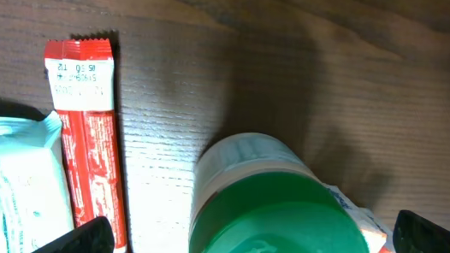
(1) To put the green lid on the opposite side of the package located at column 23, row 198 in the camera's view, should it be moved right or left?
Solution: left
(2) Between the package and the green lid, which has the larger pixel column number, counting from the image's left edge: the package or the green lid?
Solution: the green lid
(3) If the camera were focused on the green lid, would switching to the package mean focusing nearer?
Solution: no
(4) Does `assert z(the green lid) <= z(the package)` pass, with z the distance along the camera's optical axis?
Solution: yes
